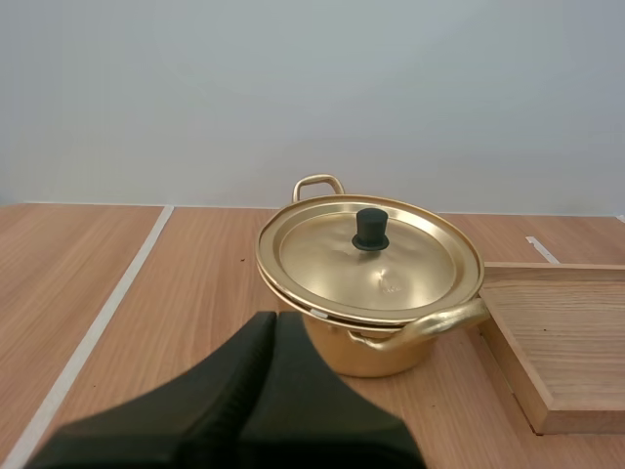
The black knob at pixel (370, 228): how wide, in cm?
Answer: 2.1 centimeters
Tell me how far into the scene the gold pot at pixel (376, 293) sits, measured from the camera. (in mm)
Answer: 247 millimeters
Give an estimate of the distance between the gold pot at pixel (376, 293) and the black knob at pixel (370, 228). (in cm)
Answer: 5.1 centimeters
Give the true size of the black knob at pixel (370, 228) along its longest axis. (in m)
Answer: 0.033 meters
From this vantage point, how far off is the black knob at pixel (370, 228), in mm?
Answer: 275 millimeters
